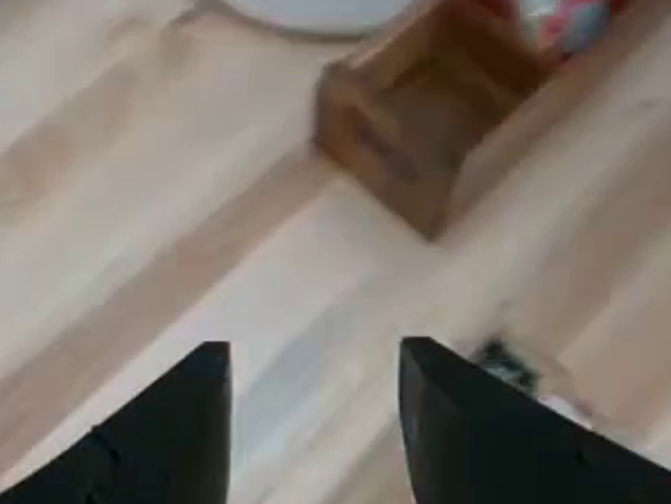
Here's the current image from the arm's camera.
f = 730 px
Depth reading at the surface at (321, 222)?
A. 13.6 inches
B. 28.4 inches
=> A
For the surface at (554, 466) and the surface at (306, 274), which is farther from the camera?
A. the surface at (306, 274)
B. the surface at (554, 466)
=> A
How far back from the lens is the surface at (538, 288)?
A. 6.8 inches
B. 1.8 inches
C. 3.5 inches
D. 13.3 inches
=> D
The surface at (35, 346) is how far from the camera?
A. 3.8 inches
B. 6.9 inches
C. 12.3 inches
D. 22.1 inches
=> C
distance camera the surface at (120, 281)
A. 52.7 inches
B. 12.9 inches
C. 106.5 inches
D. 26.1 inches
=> B
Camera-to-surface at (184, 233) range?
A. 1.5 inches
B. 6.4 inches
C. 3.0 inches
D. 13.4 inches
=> D
